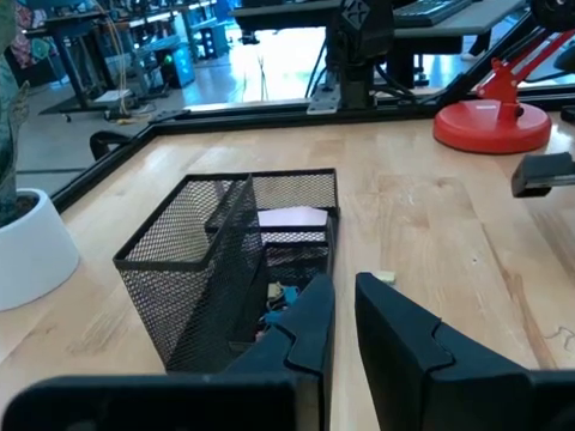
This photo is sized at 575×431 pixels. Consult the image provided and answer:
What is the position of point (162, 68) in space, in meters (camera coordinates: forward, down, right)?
(4.201, -1.567, -1.330)

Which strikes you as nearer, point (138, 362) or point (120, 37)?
point (138, 362)

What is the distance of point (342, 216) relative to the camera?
1.307 ft

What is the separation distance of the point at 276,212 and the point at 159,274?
18.5 centimetres

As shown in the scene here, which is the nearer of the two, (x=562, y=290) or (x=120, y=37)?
(x=562, y=290)

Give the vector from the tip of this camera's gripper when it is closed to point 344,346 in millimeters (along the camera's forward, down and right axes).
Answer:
(151, 68, 24)

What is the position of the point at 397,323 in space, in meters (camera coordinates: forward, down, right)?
(0.073, 0.021, 0.021)

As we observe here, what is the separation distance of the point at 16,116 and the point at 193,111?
44.1cm

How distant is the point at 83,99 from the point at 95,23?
2.329ft

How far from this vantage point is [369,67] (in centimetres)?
59.8

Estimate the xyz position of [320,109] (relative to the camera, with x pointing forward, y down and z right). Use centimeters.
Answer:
(64.5, -17.6, 5.6)

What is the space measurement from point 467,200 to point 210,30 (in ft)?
16.552

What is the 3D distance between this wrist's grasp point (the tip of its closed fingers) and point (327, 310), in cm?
2.9

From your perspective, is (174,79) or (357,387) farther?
(174,79)

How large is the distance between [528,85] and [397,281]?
510mm

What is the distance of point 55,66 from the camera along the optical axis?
471.8 centimetres

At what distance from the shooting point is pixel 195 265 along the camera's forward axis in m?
0.206

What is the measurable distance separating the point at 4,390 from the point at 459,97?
0.622 meters

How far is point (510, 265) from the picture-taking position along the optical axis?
302mm

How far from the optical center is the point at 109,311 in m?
0.325

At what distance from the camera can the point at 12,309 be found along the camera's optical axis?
34.5 cm

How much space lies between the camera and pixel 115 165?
600 mm

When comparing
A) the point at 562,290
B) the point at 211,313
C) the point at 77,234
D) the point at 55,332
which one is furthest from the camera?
the point at 77,234

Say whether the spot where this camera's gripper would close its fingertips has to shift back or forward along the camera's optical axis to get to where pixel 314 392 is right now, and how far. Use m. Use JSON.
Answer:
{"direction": "back", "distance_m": 0.056}

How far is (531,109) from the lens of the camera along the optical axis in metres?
0.500

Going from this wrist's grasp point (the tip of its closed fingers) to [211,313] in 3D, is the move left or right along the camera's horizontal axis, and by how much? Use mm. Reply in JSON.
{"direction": "left", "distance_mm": 58}

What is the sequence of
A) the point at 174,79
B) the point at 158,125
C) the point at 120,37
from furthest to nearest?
1. the point at 174,79
2. the point at 120,37
3. the point at 158,125
